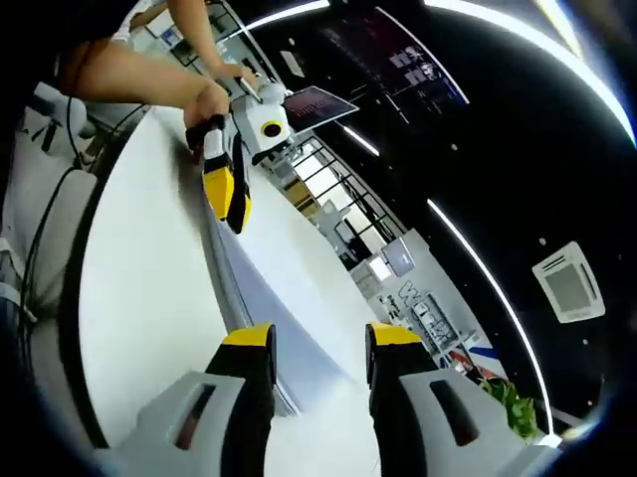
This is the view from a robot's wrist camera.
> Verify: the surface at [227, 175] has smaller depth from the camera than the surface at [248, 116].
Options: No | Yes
Yes
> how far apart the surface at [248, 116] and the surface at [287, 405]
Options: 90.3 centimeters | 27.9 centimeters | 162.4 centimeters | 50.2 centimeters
27.9 centimeters
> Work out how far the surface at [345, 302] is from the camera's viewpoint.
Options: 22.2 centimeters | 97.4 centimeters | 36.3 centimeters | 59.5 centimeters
59.5 centimeters
